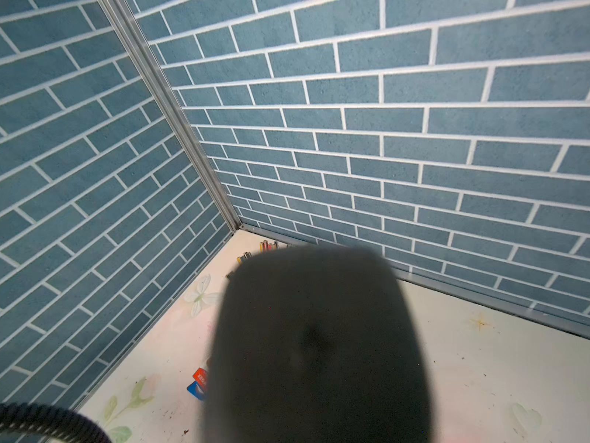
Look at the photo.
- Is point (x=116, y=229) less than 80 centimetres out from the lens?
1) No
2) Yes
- 2
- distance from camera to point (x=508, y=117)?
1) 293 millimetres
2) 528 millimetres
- 1
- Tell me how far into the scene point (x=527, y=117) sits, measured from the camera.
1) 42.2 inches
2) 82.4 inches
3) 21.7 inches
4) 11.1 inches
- 4
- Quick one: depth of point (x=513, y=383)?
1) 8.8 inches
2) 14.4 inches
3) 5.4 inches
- 2
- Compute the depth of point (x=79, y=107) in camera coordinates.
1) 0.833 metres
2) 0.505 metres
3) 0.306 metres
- 2
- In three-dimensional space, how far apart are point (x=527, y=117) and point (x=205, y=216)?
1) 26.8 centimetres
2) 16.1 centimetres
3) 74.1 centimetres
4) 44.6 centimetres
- 3
